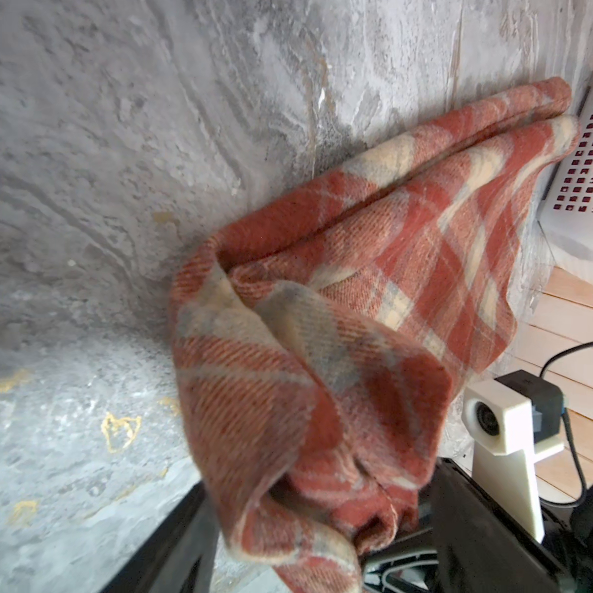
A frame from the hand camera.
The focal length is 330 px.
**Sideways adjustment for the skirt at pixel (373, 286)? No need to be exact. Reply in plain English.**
The lateral move that lines the hand up with the skirt at pixel (373, 286) is 3 centimeters to the right.

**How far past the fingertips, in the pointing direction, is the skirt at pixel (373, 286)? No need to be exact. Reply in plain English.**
Measured along the approach axis, the fingertips are short of the skirt at pixel (373, 286) by 11 centimeters.

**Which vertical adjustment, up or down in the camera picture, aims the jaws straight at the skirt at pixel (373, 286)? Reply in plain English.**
Per the wrist feed, pointing the jaws at the skirt at pixel (373, 286) needs a move up.

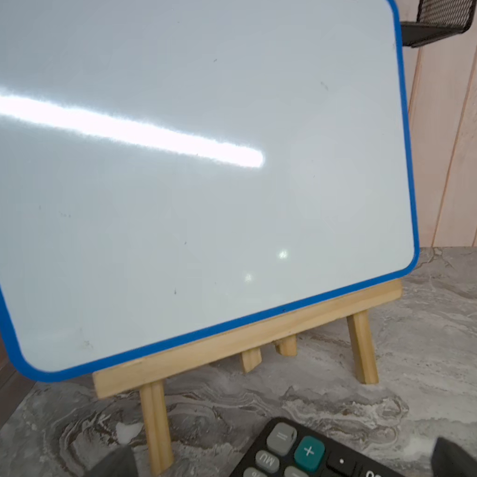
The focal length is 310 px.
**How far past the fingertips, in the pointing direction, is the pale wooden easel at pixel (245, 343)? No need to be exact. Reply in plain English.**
Measured along the approach axis, the fingertips are short of the pale wooden easel at pixel (245, 343) by 10 centimeters.

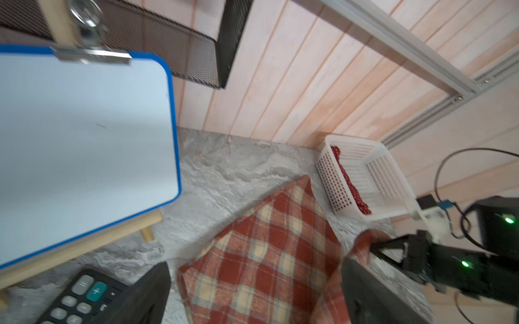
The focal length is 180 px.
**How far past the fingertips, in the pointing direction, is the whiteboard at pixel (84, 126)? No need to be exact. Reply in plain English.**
Measured along the approach axis, the fingertips are short of the whiteboard at pixel (84, 126) by 12 centimeters.

